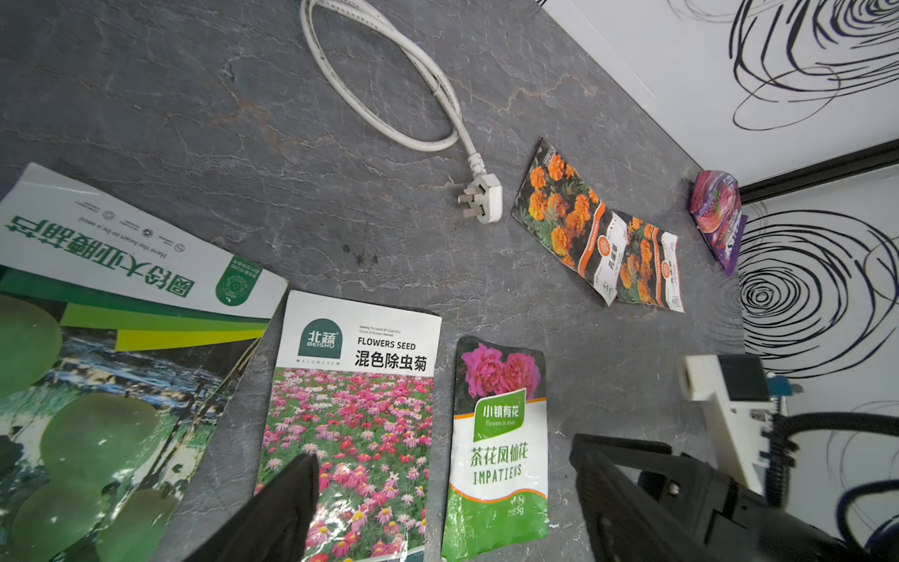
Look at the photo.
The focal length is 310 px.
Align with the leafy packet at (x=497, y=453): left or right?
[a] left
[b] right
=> [b] right
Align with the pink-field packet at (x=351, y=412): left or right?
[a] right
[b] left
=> [b] left
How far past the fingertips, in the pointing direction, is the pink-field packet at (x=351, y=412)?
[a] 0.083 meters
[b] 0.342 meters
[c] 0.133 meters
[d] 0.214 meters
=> [a] 0.083 meters
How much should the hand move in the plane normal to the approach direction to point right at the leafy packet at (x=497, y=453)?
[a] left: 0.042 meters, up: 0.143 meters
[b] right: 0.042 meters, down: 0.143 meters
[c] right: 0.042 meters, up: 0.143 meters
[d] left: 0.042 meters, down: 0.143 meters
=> [b] right: 0.042 meters, down: 0.143 meters
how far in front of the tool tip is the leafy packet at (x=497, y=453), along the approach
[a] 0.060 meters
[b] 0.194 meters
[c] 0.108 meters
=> [c] 0.108 meters
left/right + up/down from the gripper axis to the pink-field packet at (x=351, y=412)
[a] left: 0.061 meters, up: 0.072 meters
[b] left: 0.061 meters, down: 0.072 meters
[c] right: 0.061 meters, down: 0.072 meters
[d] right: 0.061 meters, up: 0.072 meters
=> [b] left: 0.061 meters, down: 0.072 meters
